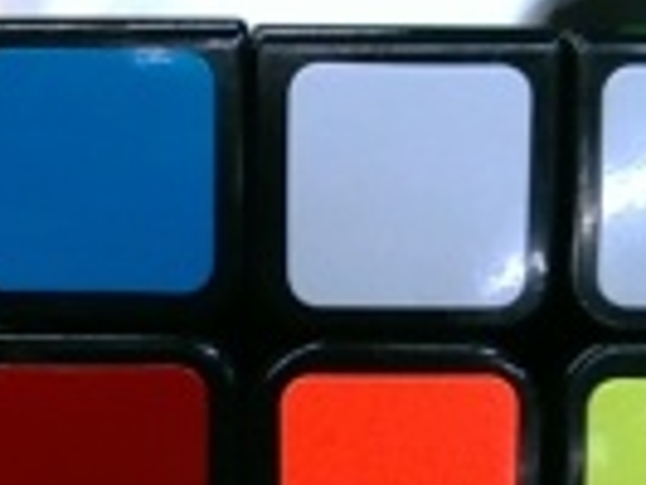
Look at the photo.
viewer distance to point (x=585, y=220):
2.8 inches
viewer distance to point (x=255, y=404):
2.7 inches
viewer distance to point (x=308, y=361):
2.7 inches
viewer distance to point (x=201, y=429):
2.7 inches
